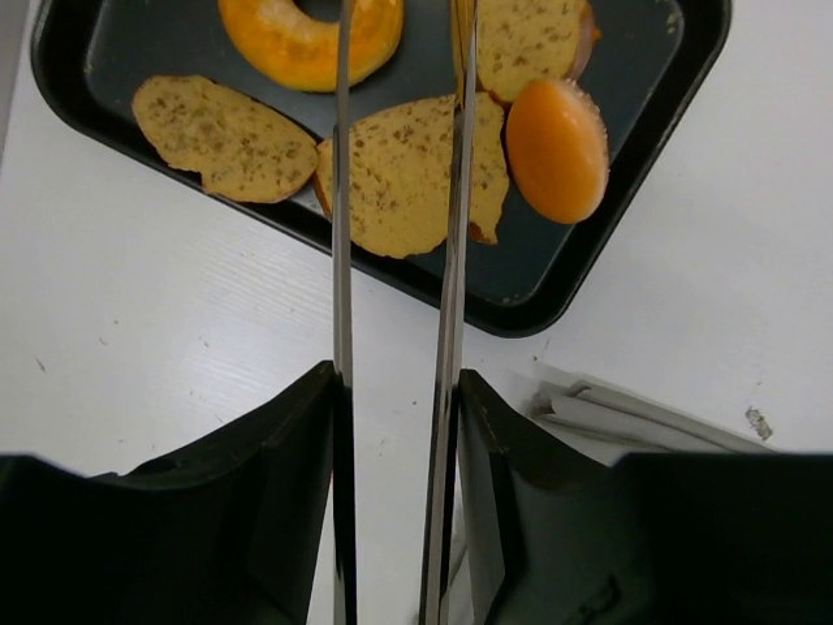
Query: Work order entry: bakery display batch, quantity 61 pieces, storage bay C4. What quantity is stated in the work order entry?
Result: 61 pieces
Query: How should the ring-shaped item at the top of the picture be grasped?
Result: It should be gripped gently across its band so that it is not crushed or torn.
Query: depth from camera for the tray located at column 531, row 289
Result: 342 mm
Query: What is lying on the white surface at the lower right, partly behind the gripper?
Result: It appears to be a folded piece of light grey or white cloth.
Query: is the tray located at column 531, row 289 on the gripper's right side
Result: yes
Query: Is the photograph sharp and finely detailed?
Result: No, the image is somewhat soft and lacks fine detail, although the main objects remain recognisable.
